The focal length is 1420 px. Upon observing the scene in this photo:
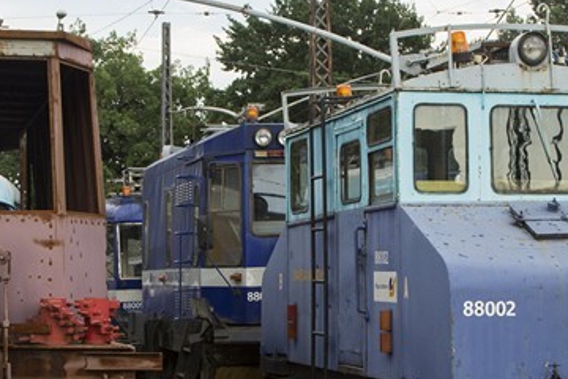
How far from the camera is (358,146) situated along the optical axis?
11.7 meters

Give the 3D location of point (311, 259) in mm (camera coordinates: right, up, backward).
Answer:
(244, -621, -12540)

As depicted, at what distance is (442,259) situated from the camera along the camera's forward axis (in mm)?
9777

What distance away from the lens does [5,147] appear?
12.9 m

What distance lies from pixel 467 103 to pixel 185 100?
5964 centimetres

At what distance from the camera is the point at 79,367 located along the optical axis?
966cm

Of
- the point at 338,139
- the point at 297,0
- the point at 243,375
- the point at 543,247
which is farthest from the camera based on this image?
the point at 297,0

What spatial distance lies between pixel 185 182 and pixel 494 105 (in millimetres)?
7656

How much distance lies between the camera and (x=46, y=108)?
11.4 m

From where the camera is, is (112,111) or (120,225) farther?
(112,111)

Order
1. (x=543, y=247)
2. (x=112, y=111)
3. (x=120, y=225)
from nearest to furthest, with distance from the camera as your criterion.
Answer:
(x=543, y=247)
(x=120, y=225)
(x=112, y=111)

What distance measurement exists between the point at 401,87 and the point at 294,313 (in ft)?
10.9

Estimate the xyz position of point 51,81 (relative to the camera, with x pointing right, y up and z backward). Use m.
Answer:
(-1.65, 0.76, -10.07)

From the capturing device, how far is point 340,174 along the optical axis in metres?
12.2

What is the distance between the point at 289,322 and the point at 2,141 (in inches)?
125

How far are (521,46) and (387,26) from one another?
42.7 meters

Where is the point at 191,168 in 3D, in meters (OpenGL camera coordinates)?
(-1.14, 0.26, -17.58)

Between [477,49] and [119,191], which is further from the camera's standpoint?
[119,191]

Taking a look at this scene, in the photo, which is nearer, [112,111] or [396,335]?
[396,335]

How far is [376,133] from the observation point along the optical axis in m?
11.2

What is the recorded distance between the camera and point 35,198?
39.1ft

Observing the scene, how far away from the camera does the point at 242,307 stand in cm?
1660

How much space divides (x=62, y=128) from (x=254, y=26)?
43.3m
